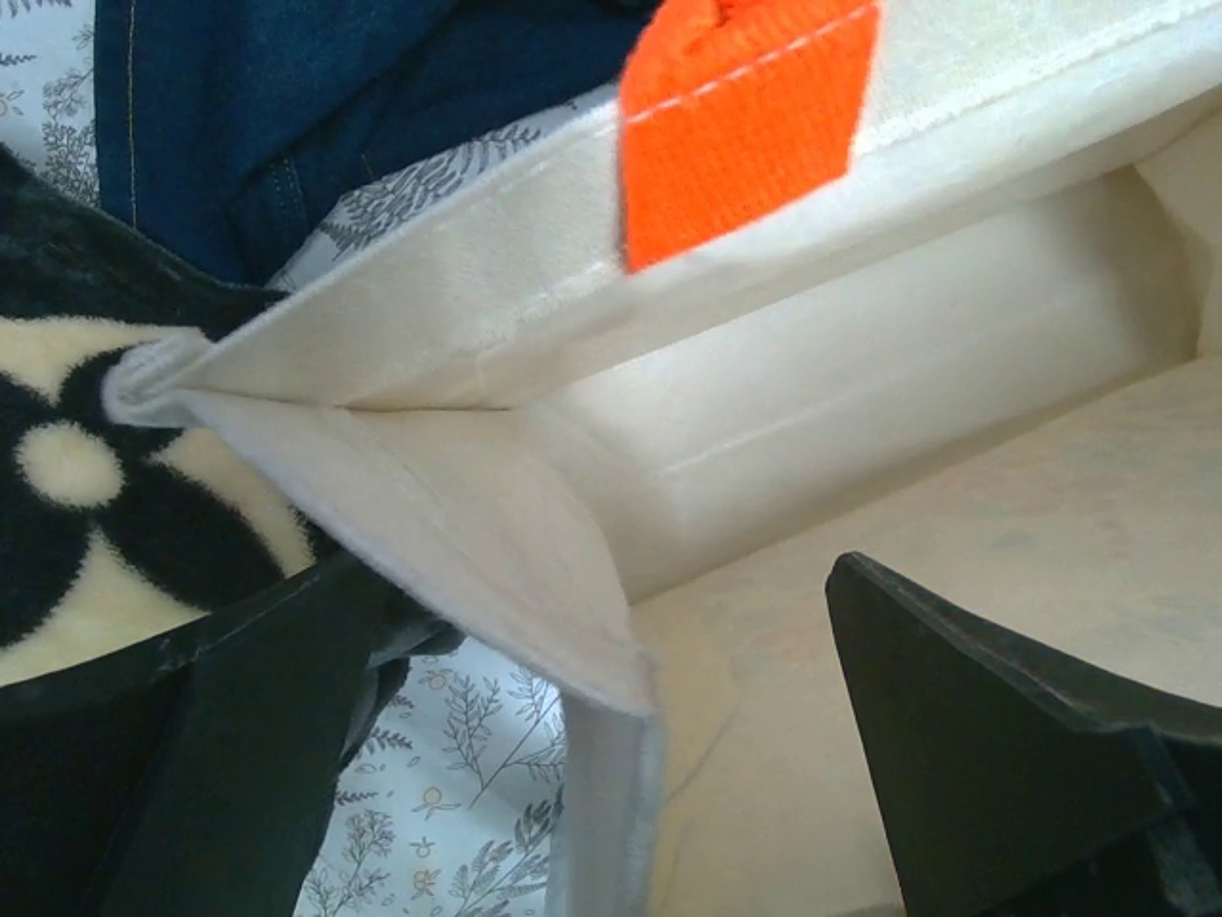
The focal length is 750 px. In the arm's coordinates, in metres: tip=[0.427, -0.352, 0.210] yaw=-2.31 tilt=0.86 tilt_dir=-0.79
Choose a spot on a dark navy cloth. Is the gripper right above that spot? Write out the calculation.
Dark navy cloth: at (249, 109)
Spot straight below the gripper: (579, 501)
Error right in the image ~ -0.118 m
Error up in the image ~ 0.141 m
Image right, in the arm's axes = (cos(yaw), sin(yaw)) = (cos(-2.31), sin(-2.31)) = (-0.674, -0.739)
Image up, in the arm's axes = (-sin(yaw), cos(yaw)) = (0.739, -0.674)
Move = error right * image right + error up * image up = -0.118 * (-0.674, -0.739) + 0.141 * (0.739, -0.674) = (0.184, -0.008) m
New position = tip + move = (0.427, -0.352) + (0.184, -0.008) = (0.611, -0.360) m
Distance to move = sqrt(0.184**2 + (-0.008)**2) = 0.184 m
Lined up (within 0.02 m)? 0.184 >= 0.02, so no
